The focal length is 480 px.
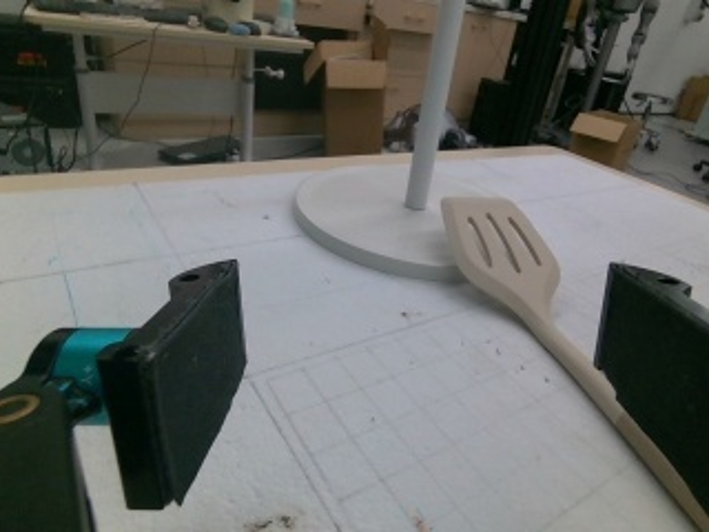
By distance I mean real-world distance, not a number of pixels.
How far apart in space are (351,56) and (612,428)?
2.581 metres

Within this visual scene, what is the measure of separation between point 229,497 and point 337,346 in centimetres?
10.1

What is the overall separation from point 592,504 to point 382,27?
2.634 metres

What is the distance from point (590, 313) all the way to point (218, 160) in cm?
217.5

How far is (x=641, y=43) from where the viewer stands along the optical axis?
3440 millimetres

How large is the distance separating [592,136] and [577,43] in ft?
3.729

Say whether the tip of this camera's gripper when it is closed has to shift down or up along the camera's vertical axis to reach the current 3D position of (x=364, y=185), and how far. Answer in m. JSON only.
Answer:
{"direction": "up", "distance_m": 0.083}

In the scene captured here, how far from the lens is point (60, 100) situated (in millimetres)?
2164

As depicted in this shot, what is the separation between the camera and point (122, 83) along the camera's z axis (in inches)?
70.56

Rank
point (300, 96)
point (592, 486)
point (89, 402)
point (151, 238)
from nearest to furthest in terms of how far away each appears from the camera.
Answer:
point (89, 402)
point (592, 486)
point (151, 238)
point (300, 96)

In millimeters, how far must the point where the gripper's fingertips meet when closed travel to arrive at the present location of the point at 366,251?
228

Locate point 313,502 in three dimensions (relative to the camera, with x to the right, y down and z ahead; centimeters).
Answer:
(-1.6, 9.0, 18.3)

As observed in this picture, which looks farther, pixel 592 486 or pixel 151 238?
pixel 151 238

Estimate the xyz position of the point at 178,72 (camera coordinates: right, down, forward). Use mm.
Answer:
(-804, -887, 2224)

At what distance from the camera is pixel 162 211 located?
37.9 centimetres

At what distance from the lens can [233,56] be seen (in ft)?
7.457

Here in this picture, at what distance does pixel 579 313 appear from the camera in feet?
1.058

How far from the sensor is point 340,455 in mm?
202

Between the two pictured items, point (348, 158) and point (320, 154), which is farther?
point (320, 154)

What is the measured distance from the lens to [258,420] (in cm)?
21.4

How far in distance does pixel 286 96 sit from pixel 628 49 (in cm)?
280.2

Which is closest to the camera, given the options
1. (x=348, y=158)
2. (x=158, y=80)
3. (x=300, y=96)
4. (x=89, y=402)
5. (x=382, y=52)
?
(x=89, y=402)

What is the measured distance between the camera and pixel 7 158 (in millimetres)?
1440

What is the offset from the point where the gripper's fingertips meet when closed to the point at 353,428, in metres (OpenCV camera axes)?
(-0.015, 0.065, 0.103)

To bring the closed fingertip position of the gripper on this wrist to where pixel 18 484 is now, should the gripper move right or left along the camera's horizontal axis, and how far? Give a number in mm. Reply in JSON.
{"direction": "left", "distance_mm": 48}

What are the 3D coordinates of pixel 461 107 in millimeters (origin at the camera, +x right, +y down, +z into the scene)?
(753, -1111, 3336)
